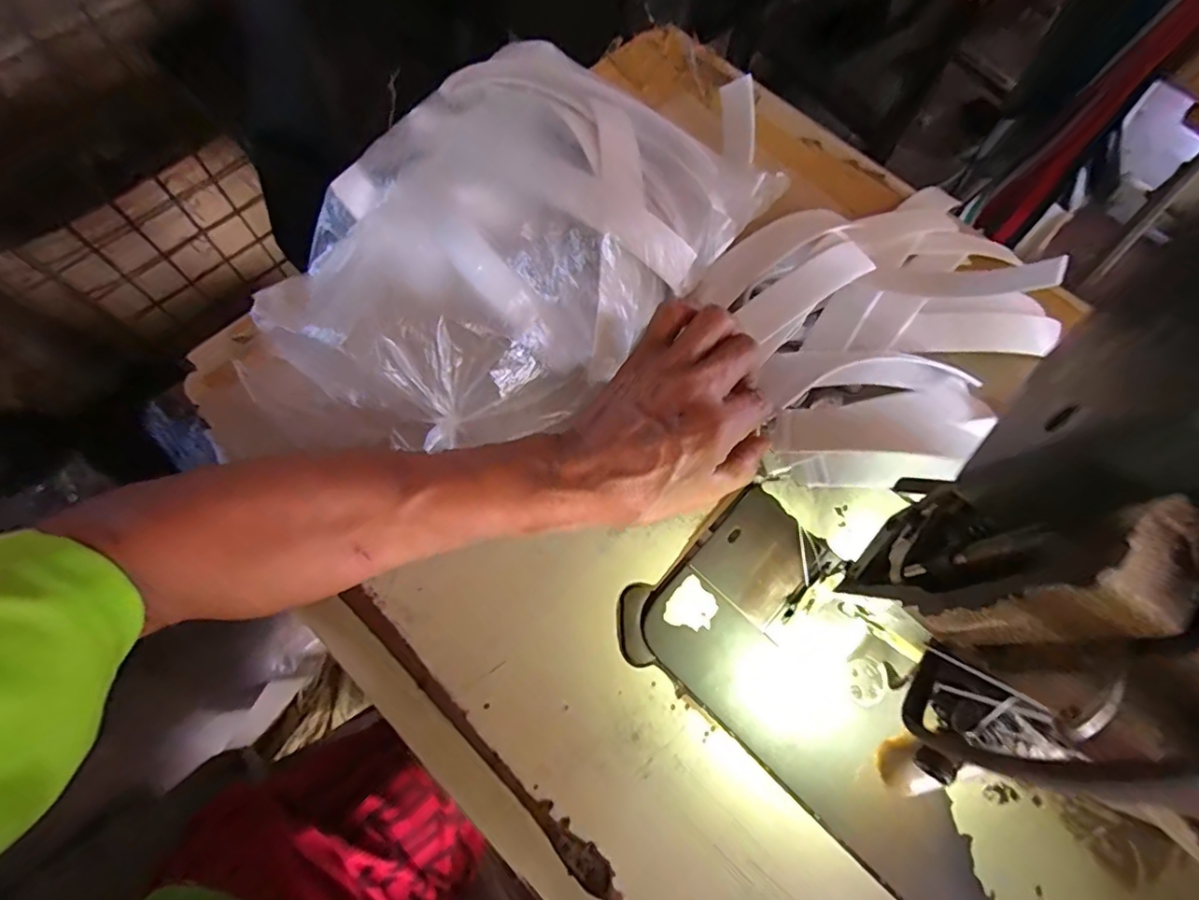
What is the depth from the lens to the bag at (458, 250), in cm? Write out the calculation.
Edges: (223, 453), (746, 78)
Actual size across the line of sight ≈ 38.2 cm
Apparent size = √((746 − 223)² + (453 − 78)²) = 644 px
Focal length ≈ 570 px
Distance = focal length × actual size / apparent size = 570 × 38.2 / 644 = 33.8 cm
